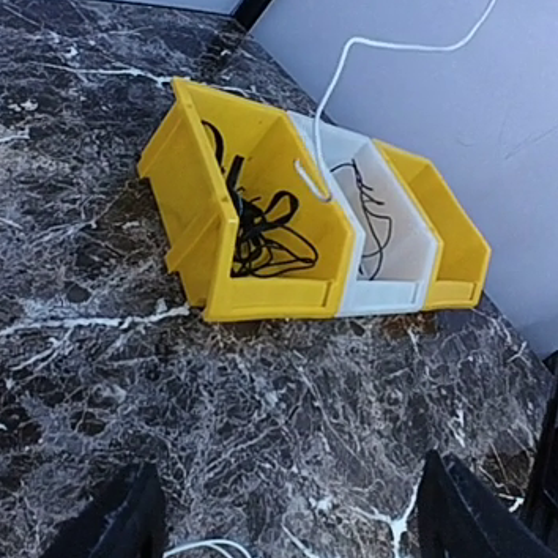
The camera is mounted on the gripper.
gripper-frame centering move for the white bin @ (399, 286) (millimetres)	100 to the right, 167 down
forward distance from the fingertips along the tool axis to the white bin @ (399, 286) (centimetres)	32.8
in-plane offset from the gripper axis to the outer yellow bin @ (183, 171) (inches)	2.9 to the left, 1.9 down
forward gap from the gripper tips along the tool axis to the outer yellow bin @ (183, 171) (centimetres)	29.3
